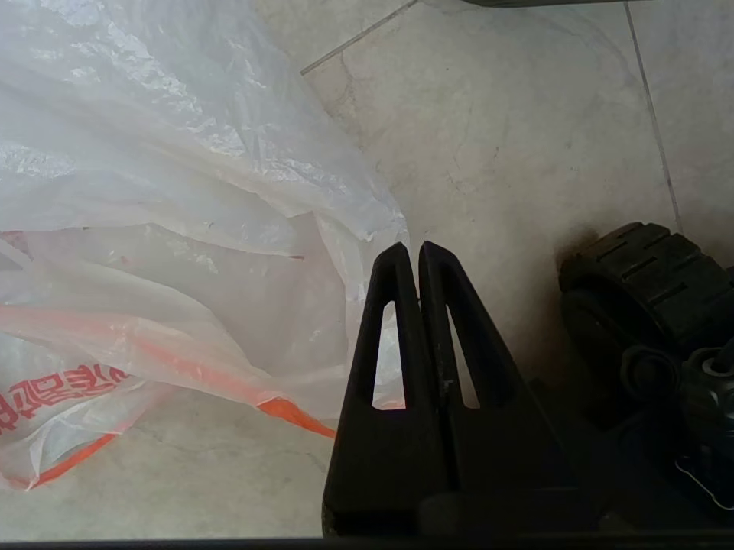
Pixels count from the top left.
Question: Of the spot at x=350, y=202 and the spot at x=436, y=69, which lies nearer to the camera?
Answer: the spot at x=350, y=202

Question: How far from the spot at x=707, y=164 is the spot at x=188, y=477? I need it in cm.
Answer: ~54.2 cm

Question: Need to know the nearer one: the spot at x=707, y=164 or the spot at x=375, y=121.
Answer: the spot at x=375, y=121

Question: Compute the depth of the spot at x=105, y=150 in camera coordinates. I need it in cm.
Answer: ~16.4 cm

